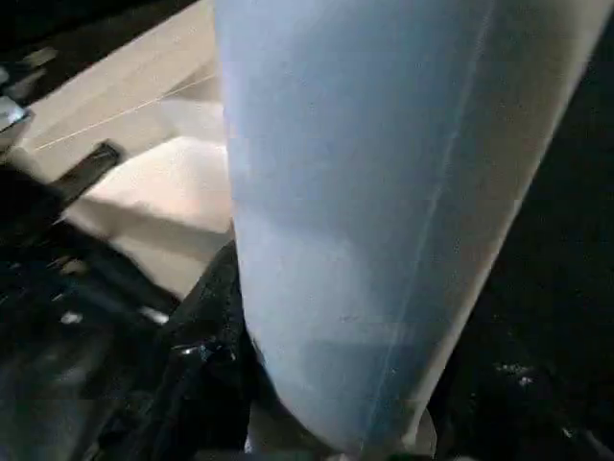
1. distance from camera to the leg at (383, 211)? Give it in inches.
About 1.9in from the camera.
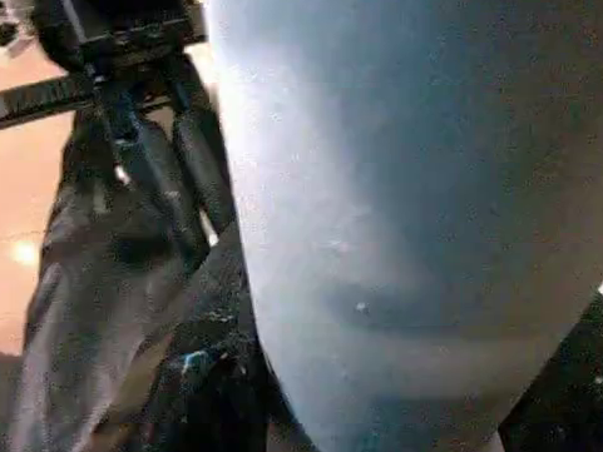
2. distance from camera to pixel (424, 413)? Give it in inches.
About 2.9in from the camera.
